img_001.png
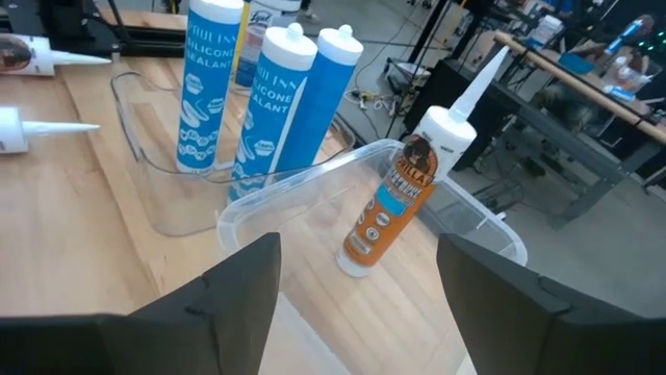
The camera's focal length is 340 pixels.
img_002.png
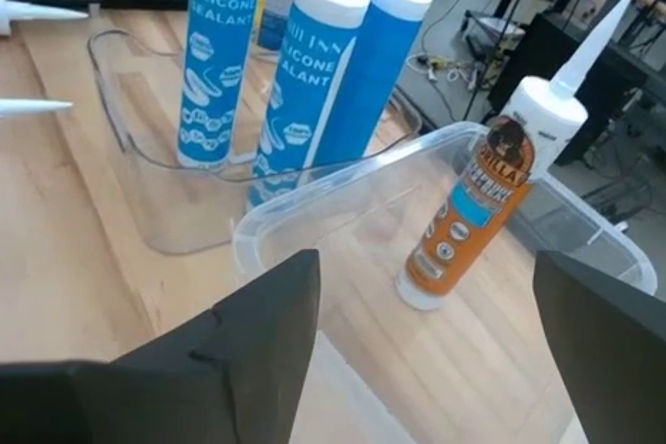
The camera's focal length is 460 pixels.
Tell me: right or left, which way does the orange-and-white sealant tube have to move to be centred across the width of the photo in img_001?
left
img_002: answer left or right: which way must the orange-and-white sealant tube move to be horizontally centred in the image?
left
